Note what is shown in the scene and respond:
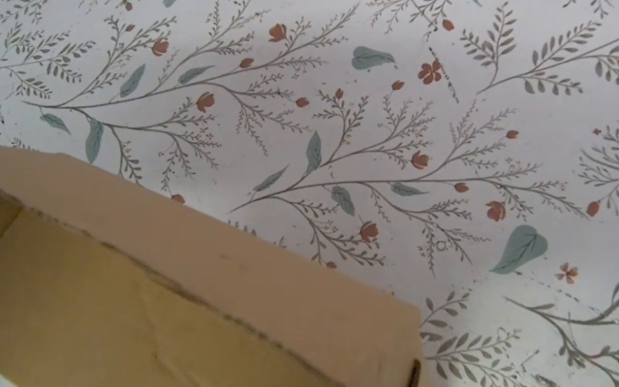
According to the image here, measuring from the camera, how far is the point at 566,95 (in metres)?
0.272

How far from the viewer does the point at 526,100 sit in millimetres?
280

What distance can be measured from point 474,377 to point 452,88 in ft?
0.555

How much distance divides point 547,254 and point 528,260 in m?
0.011

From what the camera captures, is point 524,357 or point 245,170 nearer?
point 524,357

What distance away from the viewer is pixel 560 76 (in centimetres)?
27.7

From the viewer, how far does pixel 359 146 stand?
0.312 metres

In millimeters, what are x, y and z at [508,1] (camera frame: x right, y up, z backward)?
(140, 125, -306)

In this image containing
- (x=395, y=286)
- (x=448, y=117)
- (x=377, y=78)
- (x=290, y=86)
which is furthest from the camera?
(x=290, y=86)

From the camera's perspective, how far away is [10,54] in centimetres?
46.9

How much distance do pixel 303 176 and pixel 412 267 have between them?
95 millimetres

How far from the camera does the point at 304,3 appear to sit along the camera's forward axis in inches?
14.50

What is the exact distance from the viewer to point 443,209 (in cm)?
27.8

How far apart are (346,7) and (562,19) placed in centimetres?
15.6

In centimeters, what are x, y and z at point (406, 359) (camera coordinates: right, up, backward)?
(2.5, -3.9, -11.7)

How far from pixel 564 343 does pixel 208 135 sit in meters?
0.270

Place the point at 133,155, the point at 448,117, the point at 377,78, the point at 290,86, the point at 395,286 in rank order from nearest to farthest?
1. the point at 395,286
2. the point at 448,117
3. the point at 377,78
4. the point at 290,86
5. the point at 133,155

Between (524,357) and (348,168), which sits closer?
(524,357)

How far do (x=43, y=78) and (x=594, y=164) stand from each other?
0.450 metres

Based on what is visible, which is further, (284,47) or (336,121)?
(284,47)

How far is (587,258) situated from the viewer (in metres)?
0.240

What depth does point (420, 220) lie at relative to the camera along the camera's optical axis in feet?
0.921

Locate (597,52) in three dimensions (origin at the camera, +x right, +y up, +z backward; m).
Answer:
(0.185, 0.084, -0.273)
